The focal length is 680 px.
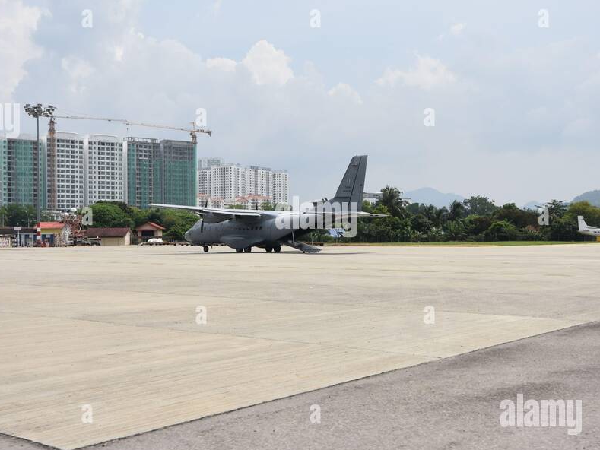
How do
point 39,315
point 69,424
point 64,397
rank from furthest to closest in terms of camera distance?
point 39,315 → point 64,397 → point 69,424

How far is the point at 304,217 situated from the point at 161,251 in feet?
62.9

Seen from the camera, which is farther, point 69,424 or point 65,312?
point 65,312

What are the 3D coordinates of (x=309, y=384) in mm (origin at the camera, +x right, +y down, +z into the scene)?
(111, 1762, 7430)

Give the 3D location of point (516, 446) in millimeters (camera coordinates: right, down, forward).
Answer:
(1675, 1713, 5137)

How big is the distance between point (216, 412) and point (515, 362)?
4.24 metres

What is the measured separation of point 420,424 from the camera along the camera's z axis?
5.77 metres

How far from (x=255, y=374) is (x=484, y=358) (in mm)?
3084

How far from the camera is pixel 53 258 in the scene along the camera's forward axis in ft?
148

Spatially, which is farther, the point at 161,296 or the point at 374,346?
the point at 161,296

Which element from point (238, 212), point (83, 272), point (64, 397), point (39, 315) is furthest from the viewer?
point (238, 212)

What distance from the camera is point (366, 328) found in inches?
460

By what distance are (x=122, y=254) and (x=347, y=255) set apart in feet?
57.8

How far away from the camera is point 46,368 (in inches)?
335

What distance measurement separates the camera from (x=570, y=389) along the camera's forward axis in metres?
7.07

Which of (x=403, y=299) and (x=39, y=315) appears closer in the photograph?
(x=39, y=315)

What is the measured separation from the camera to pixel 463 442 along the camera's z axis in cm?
525

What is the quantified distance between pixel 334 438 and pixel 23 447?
245 cm

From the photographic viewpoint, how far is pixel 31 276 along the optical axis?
26.1m

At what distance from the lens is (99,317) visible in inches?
535

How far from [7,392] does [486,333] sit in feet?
23.8

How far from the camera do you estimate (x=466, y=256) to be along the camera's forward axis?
43.0 meters

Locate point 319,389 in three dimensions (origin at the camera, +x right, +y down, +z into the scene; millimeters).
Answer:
(213, 1761, 7181)
